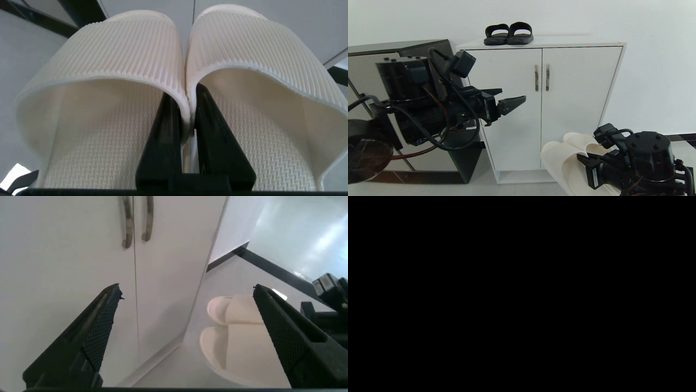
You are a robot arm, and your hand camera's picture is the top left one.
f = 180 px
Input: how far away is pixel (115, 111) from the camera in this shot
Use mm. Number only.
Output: 144
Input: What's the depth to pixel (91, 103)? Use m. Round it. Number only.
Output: 0.14
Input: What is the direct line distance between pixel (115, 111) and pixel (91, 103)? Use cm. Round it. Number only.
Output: 2
